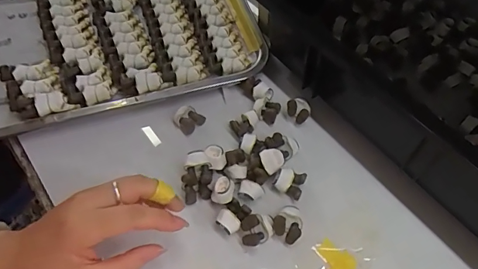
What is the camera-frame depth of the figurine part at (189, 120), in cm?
40.2
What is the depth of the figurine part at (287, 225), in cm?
34.2
